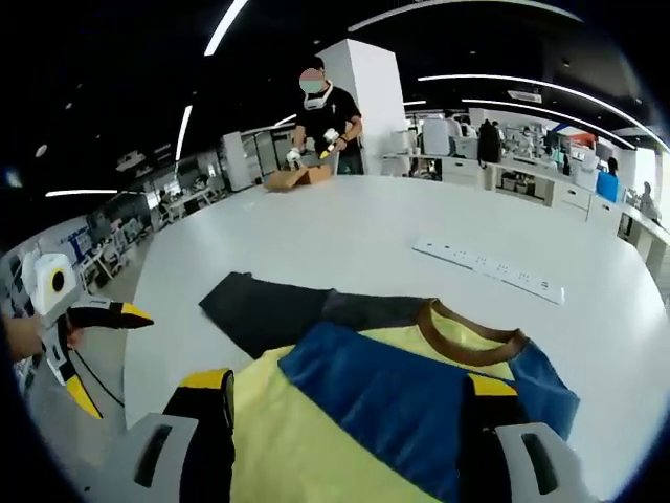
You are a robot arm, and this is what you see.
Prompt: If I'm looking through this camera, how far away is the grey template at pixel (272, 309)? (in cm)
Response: 30.8cm

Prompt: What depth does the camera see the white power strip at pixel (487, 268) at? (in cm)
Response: 31.5cm

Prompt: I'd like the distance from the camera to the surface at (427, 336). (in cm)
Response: 22.9cm

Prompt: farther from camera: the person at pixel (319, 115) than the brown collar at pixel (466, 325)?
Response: Yes

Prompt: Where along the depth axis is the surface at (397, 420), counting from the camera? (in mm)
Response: 156mm

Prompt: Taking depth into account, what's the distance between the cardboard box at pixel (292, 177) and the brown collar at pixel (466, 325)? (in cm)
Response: 108.5cm

